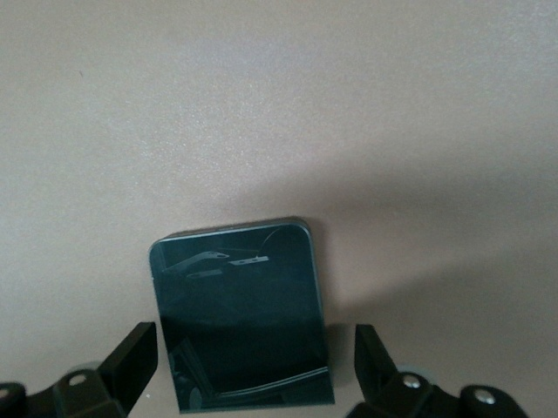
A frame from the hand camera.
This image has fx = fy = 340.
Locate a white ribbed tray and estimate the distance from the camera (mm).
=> I can't find the white ribbed tray in this picture.
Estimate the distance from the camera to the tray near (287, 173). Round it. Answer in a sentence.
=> I can't spot any tray.
